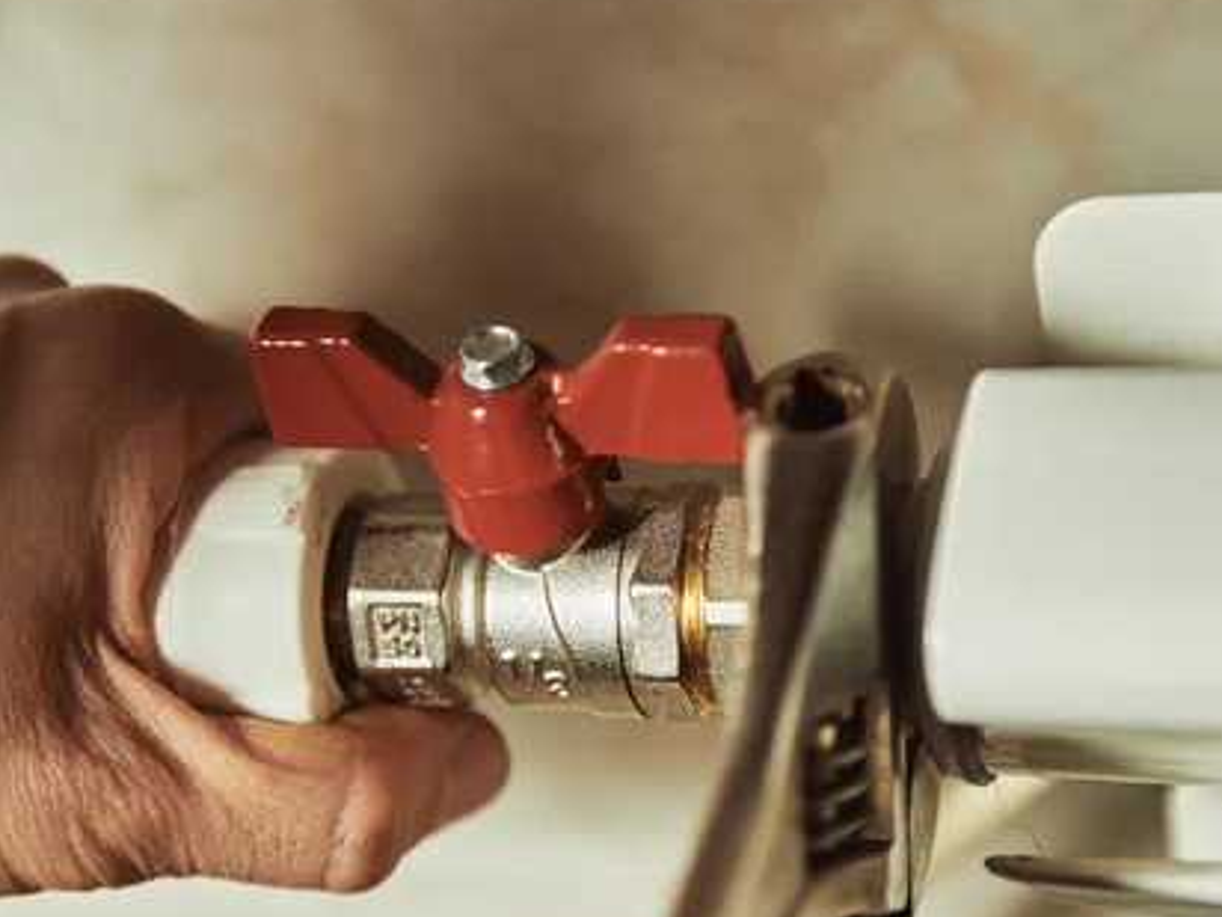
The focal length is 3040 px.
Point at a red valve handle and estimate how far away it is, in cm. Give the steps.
Position in the image: (520, 422)
Edges: (265, 399), (740, 428)
Size in pixels = √((740 − 265)² + (428 − 399)²) = 476 px
Real size ≈ 5.4 cm
Distance from the camera = focal length × real size ÷ size in pixels = 3040 × 5.4 ÷ 476 = 34.5 cm
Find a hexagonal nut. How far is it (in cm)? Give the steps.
Position in the image: (656, 609)
Edges: (656, 494), (656, 719)
Size in pixels = 719 − 494 = 225 px
Real size ≈ 2.6 cm
Distance from the camera = focal length × real size ÷ size in pixels = 3040 × 2.6 ÷ 225 = 35.1 cm
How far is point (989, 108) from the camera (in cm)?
39.7
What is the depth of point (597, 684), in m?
0.362
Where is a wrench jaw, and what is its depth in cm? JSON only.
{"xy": [820, 695], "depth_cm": 31.6}
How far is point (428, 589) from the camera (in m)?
0.363
